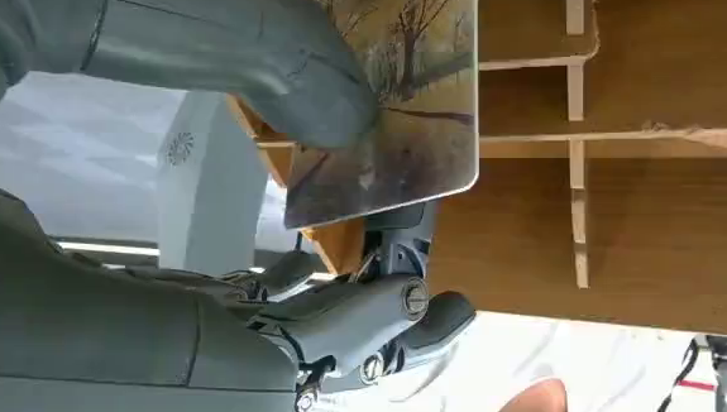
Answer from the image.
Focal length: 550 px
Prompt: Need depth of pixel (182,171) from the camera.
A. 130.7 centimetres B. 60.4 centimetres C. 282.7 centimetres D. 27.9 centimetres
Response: A. 130.7 centimetres

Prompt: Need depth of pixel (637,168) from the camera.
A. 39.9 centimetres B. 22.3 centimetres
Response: B. 22.3 centimetres

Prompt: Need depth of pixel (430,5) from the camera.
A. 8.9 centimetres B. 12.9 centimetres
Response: B. 12.9 centimetres

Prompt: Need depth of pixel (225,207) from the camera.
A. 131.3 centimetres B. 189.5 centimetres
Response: A. 131.3 centimetres

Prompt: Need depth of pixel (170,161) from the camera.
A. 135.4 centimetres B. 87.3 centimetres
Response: A. 135.4 centimetres

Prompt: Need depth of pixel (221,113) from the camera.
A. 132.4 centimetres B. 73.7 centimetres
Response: A. 132.4 centimetres

